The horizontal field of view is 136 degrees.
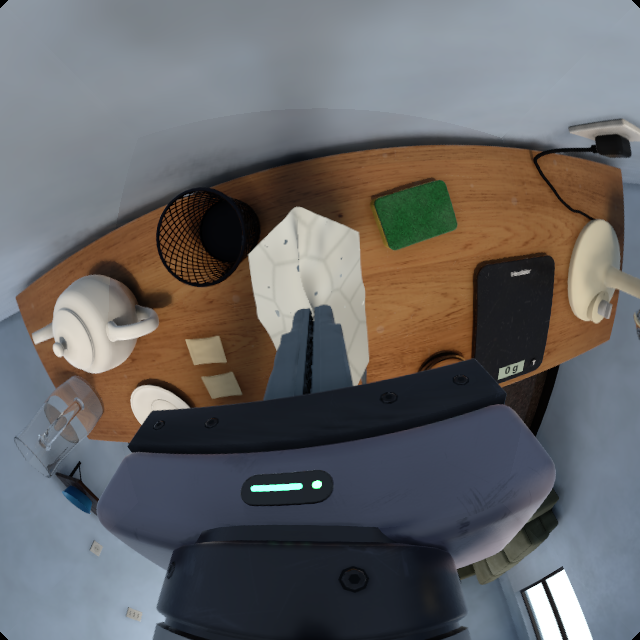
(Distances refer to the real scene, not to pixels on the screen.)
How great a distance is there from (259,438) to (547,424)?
2.299 m

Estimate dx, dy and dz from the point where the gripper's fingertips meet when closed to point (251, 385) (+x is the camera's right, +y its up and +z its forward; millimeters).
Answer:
(-105, -101, 220)

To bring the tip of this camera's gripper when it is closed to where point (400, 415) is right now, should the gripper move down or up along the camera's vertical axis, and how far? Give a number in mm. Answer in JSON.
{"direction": "down", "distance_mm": 21}

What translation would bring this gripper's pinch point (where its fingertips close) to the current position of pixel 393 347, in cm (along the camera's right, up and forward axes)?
(11.1, -3.8, 19.8)

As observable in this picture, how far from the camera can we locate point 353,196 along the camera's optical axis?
0.999 feet

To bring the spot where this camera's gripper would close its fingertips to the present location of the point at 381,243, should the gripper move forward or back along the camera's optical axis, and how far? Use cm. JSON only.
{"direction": "forward", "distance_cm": 14.1}

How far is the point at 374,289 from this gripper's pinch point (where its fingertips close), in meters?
0.186

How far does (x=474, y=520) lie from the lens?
0.032 meters

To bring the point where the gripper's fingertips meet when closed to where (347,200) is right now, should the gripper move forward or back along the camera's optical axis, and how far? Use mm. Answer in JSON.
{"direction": "forward", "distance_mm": 121}

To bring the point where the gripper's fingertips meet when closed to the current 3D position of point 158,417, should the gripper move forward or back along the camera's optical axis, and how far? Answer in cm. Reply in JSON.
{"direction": "back", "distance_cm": 11.0}

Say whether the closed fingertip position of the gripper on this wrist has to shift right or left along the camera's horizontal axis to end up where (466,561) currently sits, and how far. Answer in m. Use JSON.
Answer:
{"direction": "right", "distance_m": 0.041}

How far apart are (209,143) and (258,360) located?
0.971ft

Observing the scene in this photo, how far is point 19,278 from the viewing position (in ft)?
0.876

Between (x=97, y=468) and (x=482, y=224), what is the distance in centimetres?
211.9

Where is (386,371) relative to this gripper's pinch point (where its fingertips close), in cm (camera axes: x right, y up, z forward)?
(10.5, -7.7, 21.4)

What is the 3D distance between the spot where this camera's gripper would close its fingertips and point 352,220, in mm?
186

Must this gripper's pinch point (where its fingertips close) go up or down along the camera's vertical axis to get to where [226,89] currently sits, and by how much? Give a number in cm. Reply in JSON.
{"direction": "up", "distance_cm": 12.5}

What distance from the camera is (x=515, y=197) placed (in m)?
0.296

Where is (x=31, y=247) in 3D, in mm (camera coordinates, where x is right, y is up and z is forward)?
(-351, 88, 182)

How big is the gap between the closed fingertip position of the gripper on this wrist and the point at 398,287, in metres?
0.201
